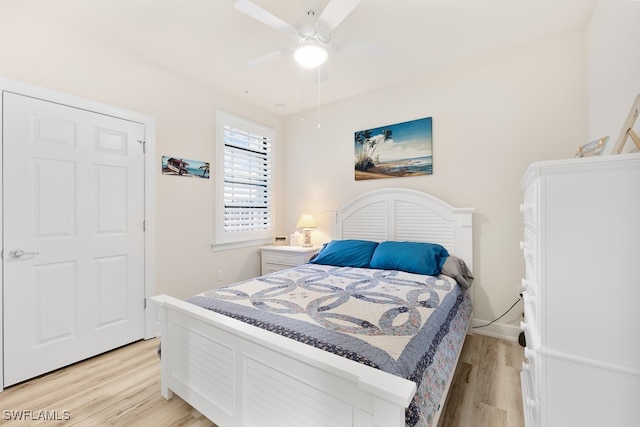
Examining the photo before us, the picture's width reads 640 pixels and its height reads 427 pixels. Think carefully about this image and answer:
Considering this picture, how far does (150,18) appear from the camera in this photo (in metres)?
2.13

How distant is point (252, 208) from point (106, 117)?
6.07ft

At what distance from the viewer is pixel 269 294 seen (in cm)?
193

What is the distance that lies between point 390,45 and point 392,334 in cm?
236

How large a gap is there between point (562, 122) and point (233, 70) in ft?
10.2

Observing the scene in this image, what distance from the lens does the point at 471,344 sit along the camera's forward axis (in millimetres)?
2547

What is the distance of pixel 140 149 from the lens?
265 cm

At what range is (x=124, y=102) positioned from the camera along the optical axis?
255 cm

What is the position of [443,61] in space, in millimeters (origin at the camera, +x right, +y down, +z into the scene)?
(1218, -1499, 2764)

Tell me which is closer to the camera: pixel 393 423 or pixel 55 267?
pixel 393 423

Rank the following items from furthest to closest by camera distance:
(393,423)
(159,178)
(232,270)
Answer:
1. (232,270)
2. (159,178)
3. (393,423)

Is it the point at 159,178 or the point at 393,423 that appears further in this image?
the point at 159,178

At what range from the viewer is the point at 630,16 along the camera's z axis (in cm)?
148

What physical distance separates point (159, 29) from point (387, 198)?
2633 millimetres

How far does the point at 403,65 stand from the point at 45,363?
396cm

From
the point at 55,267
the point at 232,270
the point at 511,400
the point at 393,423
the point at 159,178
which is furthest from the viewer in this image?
the point at 232,270

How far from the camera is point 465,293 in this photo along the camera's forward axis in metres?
2.52

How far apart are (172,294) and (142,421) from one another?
4.77ft

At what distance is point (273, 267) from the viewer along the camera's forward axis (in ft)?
11.9

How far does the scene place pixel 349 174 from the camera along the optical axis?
3.61 m

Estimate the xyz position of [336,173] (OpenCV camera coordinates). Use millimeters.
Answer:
(219, -531, 3721)

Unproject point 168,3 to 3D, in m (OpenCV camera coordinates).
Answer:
(-1.07, -1.48, 1.98)

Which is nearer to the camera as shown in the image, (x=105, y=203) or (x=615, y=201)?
(x=615, y=201)
